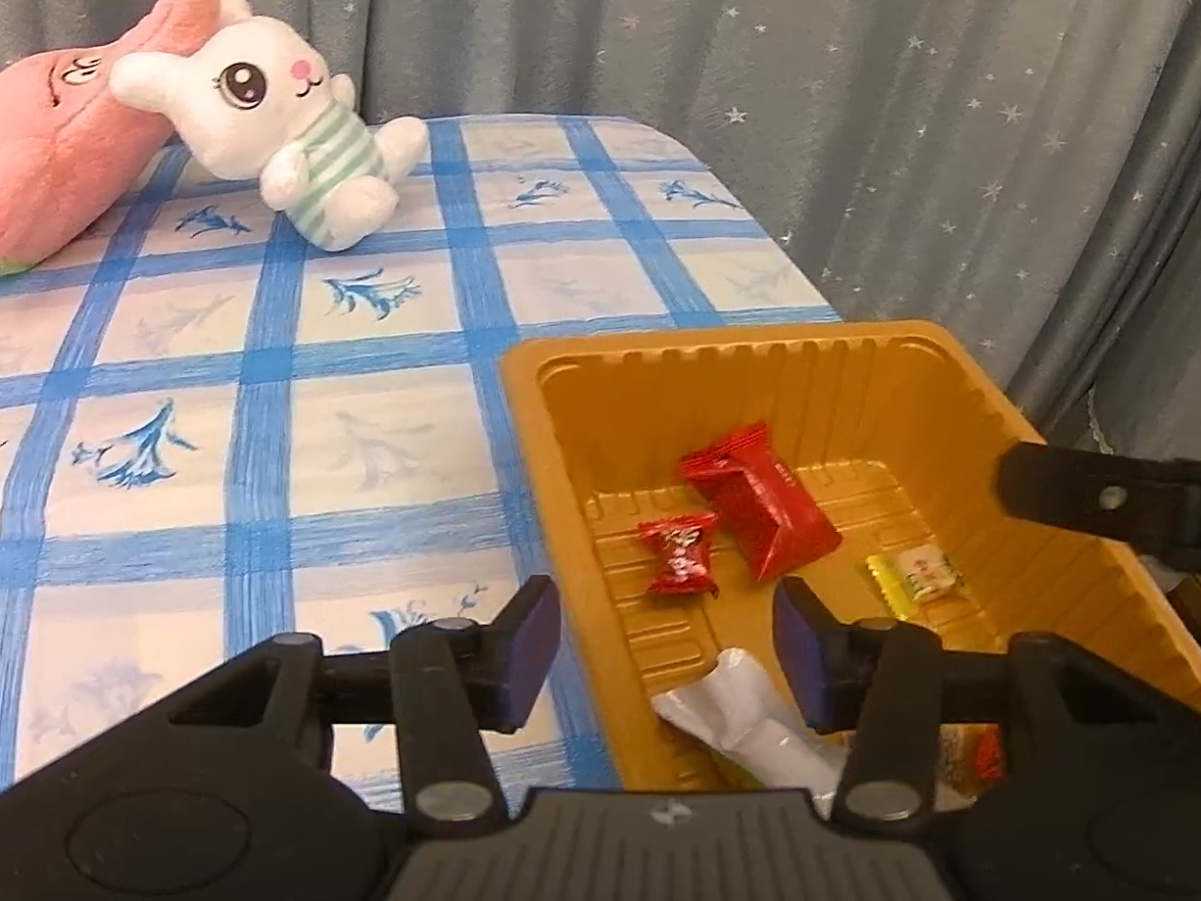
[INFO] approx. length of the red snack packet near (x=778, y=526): 6.0 cm
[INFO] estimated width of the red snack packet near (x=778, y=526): 3.4 cm
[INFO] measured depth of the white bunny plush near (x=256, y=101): 31.8 cm
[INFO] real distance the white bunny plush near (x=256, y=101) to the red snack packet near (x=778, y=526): 33.7 cm
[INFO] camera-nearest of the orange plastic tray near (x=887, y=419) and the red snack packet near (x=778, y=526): the red snack packet
